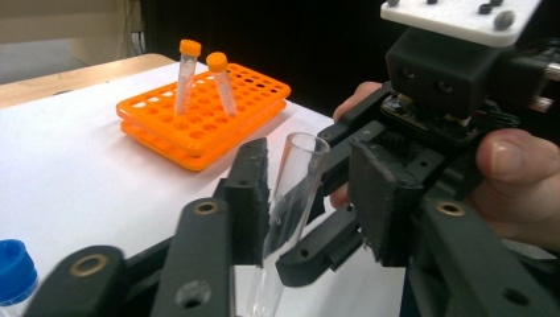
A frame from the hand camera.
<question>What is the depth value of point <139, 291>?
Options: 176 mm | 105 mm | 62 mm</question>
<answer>62 mm</answer>
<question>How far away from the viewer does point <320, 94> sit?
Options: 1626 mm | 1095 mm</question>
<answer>1095 mm</answer>
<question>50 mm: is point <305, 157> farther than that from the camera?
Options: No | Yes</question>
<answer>Yes</answer>
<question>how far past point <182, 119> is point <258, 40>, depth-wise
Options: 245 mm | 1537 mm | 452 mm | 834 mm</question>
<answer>834 mm</answer>
